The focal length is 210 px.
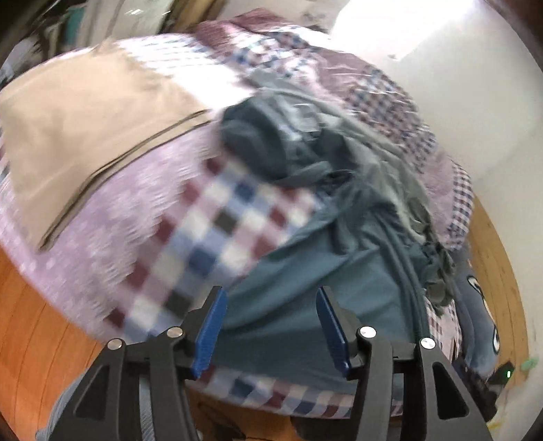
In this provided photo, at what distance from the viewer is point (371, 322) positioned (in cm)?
24.9

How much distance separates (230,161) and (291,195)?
93 mm

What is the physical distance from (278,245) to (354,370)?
0.597 ft

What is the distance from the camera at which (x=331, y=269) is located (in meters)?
0.26

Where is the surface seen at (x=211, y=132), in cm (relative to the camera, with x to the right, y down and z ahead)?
(-7.9, -11.9, 26.1)

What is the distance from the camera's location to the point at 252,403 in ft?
0.56

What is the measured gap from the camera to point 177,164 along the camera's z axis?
21.1 cm

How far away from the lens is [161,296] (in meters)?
0.17

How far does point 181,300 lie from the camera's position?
0.574 ft

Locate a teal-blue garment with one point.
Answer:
(301,273)

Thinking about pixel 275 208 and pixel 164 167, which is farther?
pixel 275 208

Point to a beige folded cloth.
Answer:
(83, 128)

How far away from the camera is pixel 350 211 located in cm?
32.8

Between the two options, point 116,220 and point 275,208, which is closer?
point 116,220

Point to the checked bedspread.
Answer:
[211,239]

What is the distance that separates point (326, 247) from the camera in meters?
0.27

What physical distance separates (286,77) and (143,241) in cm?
66.3

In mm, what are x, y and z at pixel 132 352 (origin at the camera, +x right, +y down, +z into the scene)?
(-54, 49, 57)

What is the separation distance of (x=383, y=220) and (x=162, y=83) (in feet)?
1.54

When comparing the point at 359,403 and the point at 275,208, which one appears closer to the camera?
the point at 359,403
